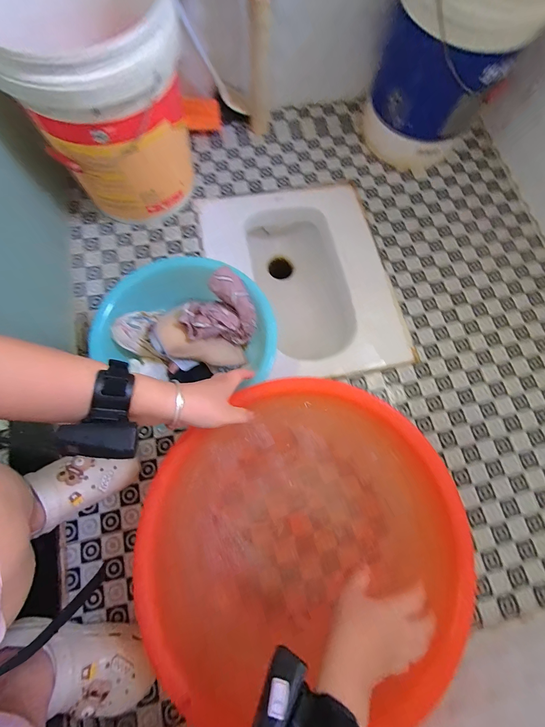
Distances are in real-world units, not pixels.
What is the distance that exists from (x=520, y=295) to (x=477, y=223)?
0.21 m

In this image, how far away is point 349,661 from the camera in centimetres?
28.8

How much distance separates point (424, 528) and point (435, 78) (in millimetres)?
894

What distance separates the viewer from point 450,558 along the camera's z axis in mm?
434

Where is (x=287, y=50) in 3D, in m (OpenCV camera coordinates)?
(0.037, -0.749, 0.694)

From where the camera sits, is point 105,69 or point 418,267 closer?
point 105,69

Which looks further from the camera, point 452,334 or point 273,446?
point 452,334

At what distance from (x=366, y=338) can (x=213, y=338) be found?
0.32 m

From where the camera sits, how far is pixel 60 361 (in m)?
0.27

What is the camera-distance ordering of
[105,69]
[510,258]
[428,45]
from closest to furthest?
[105,69]
[428,45]
[510,258]

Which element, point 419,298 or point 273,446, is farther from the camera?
point 419,298

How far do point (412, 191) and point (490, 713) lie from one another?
0.95 meters

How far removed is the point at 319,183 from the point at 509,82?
516 millimetres

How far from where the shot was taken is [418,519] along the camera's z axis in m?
0.48

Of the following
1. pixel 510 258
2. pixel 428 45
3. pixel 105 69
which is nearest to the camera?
pixel 105 69

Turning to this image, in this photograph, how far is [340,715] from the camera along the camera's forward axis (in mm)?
259

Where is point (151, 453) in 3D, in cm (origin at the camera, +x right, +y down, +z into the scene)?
(-22.4, 16.6, 53.9)

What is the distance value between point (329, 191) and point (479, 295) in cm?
43.6

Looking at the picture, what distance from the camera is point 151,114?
47.6cm

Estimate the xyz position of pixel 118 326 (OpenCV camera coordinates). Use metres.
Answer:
(-0.266, -0.064, 0.500)

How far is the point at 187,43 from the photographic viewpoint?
486 millimetres

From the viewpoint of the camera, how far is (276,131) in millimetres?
807

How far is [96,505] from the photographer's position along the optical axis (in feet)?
1.68
